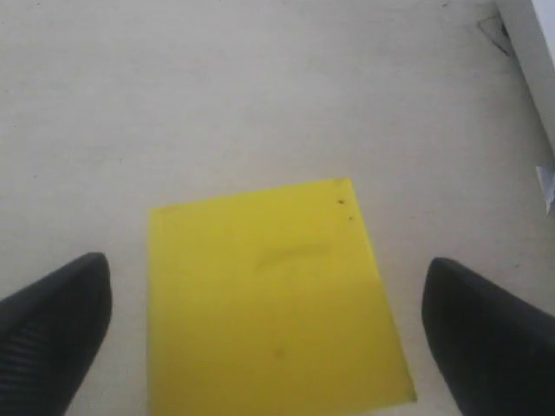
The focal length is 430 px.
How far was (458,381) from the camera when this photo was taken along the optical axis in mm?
104

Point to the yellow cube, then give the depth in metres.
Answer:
[269,302], 0.109 metres

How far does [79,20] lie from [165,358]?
25.0 centimetres

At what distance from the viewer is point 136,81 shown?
0.807ft

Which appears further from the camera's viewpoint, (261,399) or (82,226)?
(82,226)

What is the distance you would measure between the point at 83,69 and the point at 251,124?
0.11m

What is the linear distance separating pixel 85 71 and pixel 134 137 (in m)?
0.06

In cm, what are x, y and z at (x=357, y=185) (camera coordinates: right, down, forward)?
(3.9, -0.2, 20.2)

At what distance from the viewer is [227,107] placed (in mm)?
232

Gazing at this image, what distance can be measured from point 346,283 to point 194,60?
0.19m

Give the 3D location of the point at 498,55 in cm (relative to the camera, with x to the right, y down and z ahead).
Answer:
(12.4, -7.4, 24.1)

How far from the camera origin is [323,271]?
0.370ft

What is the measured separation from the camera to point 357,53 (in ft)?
0.81

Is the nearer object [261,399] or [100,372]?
[261,399]

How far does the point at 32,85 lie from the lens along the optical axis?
9.79 inches

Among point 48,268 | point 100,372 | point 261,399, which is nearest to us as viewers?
point 261,399

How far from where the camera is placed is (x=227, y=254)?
0.12 m

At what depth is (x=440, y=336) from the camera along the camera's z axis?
11.3 centimetres
